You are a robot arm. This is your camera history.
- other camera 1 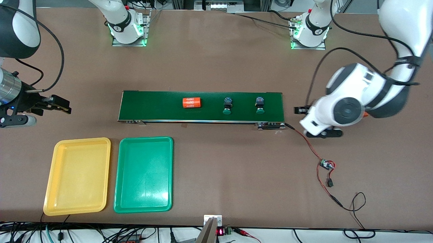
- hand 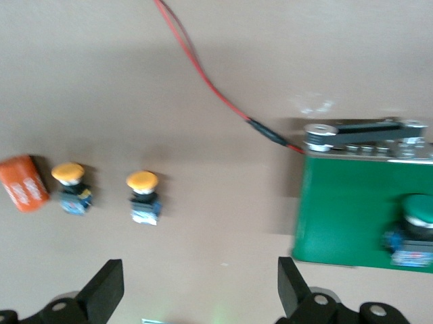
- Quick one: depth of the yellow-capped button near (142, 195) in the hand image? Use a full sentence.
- From the look of it, the yellow-capped button near (142, 195) in the hand image is 37.6 centimeters from the camera.
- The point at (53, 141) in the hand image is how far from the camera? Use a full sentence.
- The point at (53, 141) in the hand image sits 38.8 centimeters from the camera.
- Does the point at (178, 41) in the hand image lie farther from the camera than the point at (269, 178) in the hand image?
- No.
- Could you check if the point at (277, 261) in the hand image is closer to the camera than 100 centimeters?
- Yes.
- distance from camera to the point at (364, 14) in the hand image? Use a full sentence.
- The estimated depth of the point at (364, 14) in the hand image from the camera is 25.8 centimeters.
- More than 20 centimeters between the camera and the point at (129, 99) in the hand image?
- Yes.
